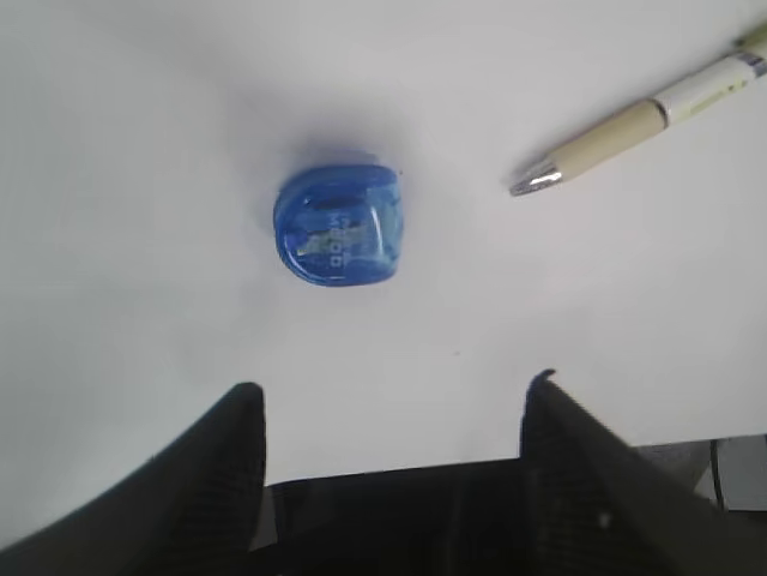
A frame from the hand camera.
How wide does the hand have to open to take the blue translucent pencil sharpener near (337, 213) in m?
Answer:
Around 0.038 m
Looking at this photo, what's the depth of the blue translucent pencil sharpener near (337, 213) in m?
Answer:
Around 0.172 m
